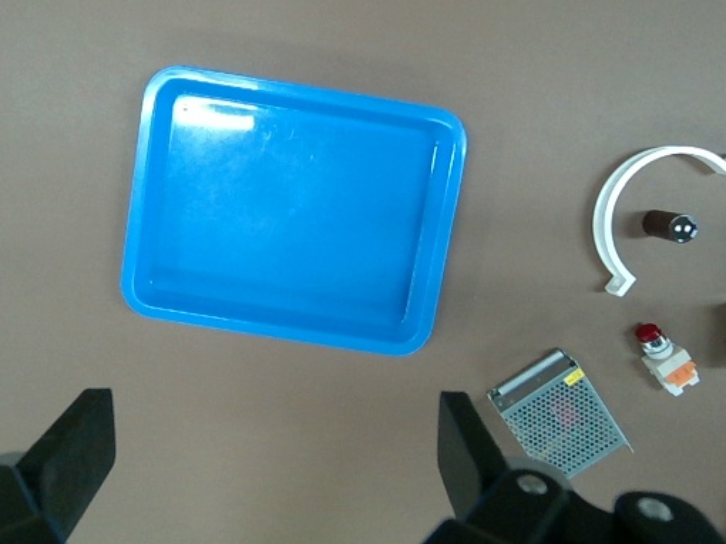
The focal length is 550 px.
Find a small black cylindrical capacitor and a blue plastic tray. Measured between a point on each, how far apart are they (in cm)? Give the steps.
Small black cylindrical capacitor: at (671, 227), depth ≈ 56.1 cm
Blue plastic tray: at (292, 207), depth ≈ 59.8 cm
Offset in the image plane ≈ 38.9 cm
Depth offset = 59.8 - 56.1 = 3.7 cm
Straight-line distance = √(offset in the image plane² + depth offset²) = √(38.9² + 3.7²) = 39.1 cm
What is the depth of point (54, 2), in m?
0.57
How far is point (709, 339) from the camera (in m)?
0.62
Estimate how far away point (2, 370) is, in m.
0.61
